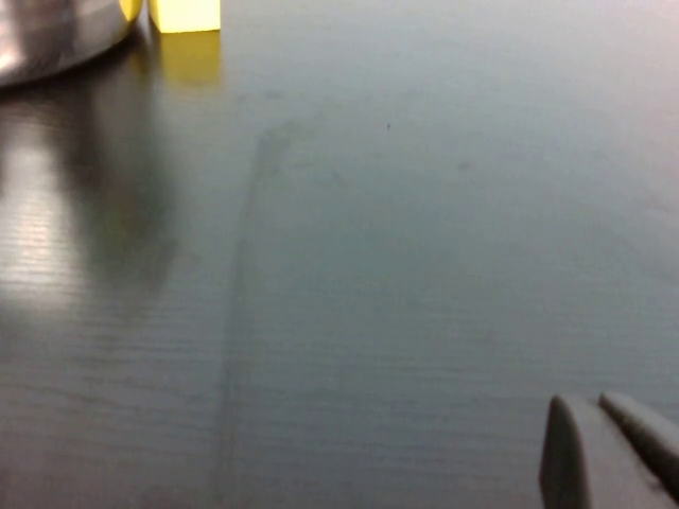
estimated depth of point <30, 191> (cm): 19.3
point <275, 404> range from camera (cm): 15.6
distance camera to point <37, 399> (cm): 14.7
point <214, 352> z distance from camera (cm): 16.4
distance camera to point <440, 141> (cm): 25.2
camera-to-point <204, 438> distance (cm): 14.7
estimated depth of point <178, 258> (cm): 18.5
